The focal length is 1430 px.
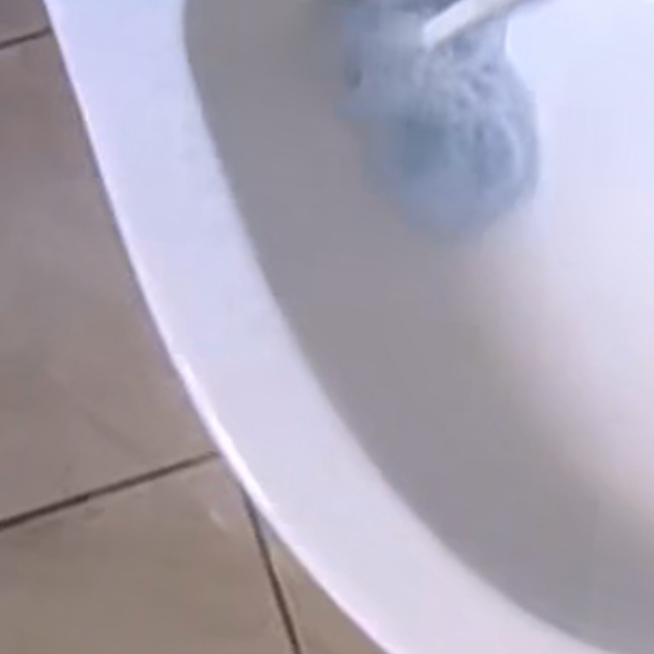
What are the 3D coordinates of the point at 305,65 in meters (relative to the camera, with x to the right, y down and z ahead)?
(-0.011, -0.134, 0.729)

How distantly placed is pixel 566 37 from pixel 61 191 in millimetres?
359

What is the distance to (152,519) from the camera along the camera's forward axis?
35.22 inches

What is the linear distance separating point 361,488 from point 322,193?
0.229m

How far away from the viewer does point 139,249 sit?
54.6 centimetres

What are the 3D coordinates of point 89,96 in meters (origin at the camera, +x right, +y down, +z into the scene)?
(-0.094, -0.091, 0.554)

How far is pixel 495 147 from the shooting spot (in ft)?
2.409

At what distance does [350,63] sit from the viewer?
2.405 feet

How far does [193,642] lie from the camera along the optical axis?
887 millimetres

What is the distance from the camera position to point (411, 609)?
538 millimetres

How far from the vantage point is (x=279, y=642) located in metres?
0.890

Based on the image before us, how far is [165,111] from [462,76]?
23.3 cm

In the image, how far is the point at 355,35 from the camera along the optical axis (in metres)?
0.734

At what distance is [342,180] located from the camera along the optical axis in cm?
73.4

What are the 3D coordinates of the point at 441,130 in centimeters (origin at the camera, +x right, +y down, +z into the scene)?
(5.8, -10.1, 73.4)
